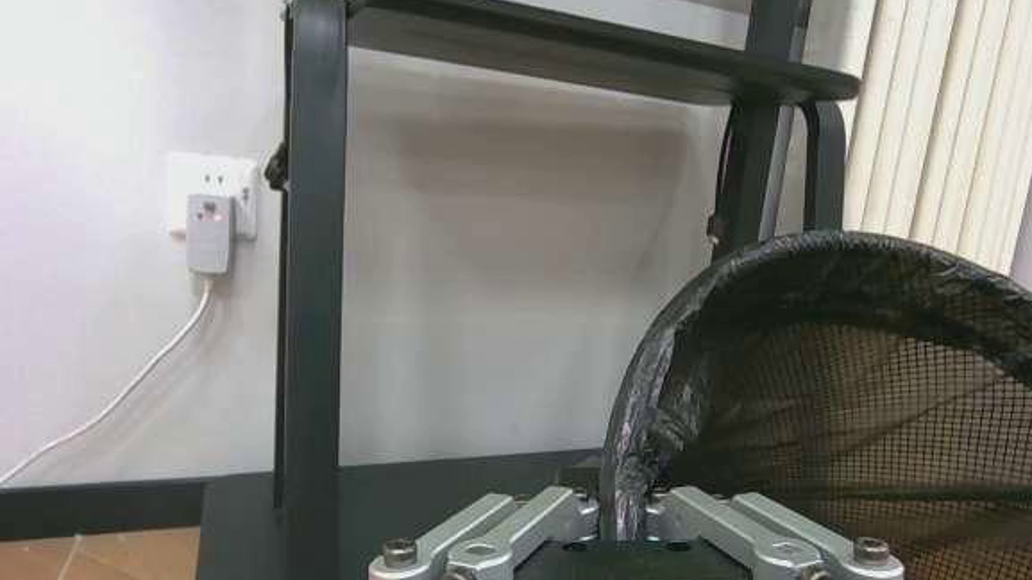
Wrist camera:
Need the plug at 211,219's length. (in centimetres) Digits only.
8.2
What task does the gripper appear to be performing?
The gripper appears to be grasping the rim of a black mesh bin, possibly in order to move it.
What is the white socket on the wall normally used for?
It is normally used to supply electrical power to devices.
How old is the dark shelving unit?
Its age cannot be determined from the photo.
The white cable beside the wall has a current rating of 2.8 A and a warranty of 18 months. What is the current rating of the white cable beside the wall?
The current rating of the white cable is 2.8 A.
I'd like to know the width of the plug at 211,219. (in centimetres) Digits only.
4.7
